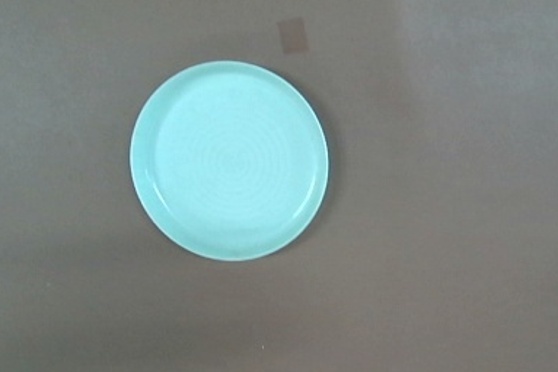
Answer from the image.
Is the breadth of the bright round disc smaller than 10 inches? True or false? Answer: True
